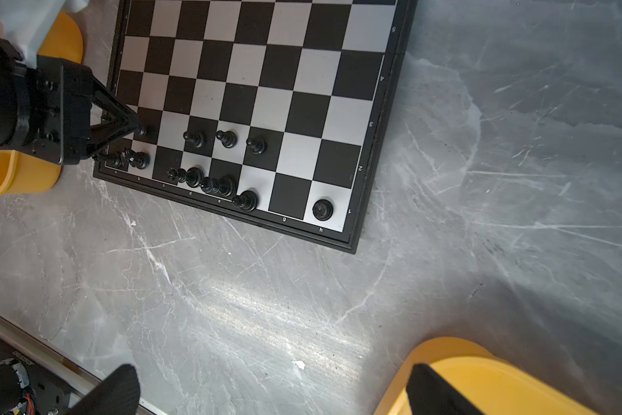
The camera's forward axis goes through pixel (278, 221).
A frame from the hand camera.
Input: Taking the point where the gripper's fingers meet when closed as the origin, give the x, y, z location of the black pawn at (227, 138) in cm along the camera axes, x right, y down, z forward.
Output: (-4.1, -12.2, 17.1)
